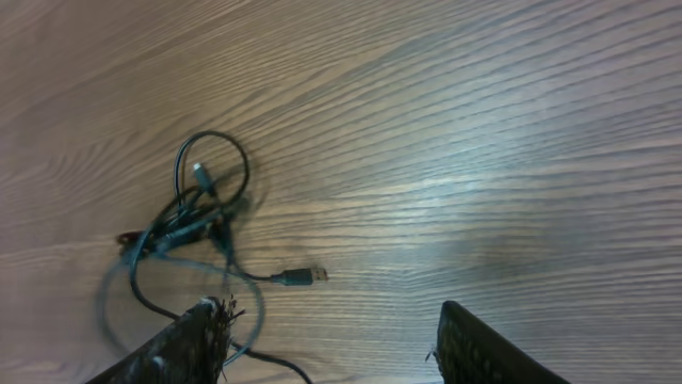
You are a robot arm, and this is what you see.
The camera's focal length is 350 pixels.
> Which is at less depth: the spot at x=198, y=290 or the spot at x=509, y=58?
spot at x=509, y=58
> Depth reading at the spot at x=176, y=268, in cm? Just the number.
39.7
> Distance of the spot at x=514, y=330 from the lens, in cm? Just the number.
26.3
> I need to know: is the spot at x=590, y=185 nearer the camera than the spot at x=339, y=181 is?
Yes
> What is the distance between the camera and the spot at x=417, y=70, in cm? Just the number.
29.2
